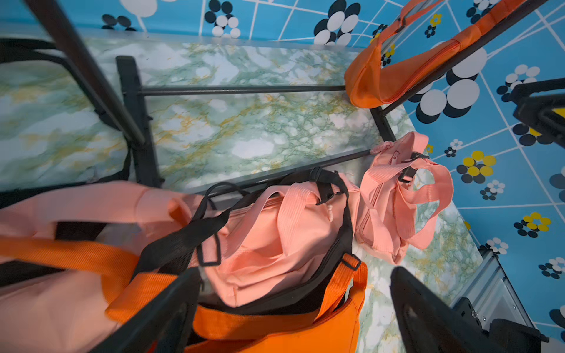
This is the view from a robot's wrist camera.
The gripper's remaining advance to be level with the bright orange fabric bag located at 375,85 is 15.4 inches.
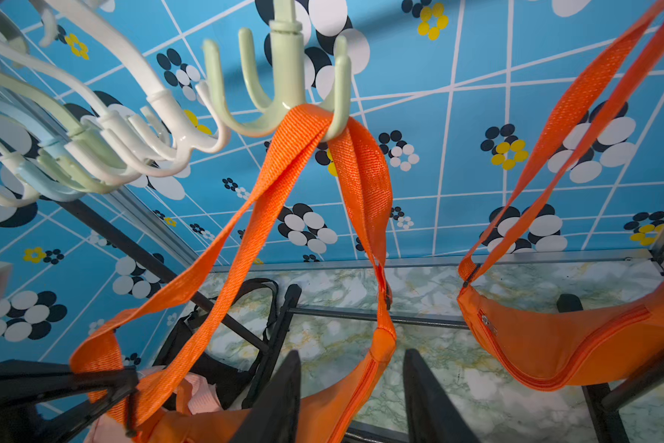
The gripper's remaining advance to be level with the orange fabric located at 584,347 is 4.7 inches.
